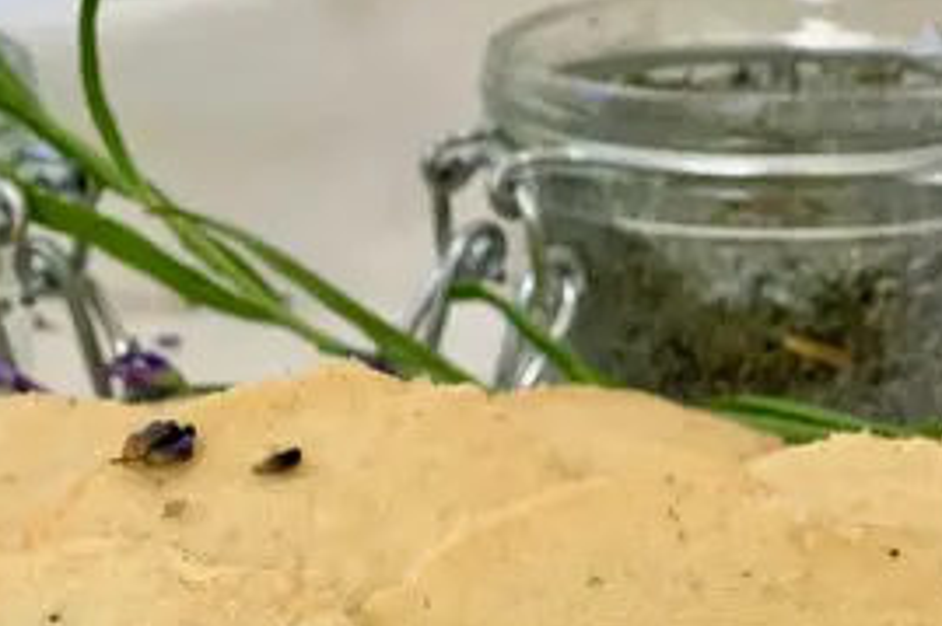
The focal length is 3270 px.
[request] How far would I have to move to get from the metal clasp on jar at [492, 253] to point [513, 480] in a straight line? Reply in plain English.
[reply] About 12.3 centimeters apart.
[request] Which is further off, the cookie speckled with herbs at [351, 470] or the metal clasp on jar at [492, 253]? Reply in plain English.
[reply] It would be the metal clasp on jar.
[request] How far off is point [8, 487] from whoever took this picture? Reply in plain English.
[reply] It's about 34.6 centimeters away.
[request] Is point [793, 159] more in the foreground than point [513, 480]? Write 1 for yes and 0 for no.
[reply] 0
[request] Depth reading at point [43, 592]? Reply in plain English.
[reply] 30.8 centimeters, roughly.
